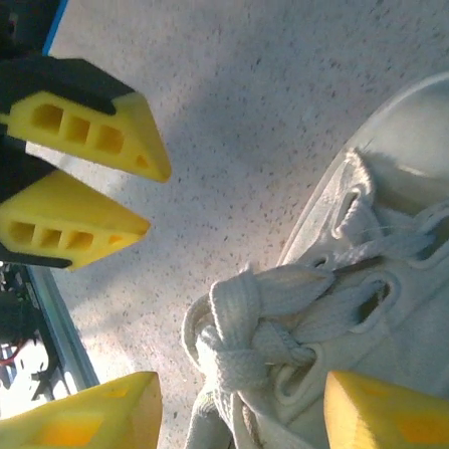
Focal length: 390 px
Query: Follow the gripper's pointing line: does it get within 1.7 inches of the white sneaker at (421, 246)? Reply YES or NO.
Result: NO.
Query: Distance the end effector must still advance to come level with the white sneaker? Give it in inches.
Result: Around 1.9 inches.
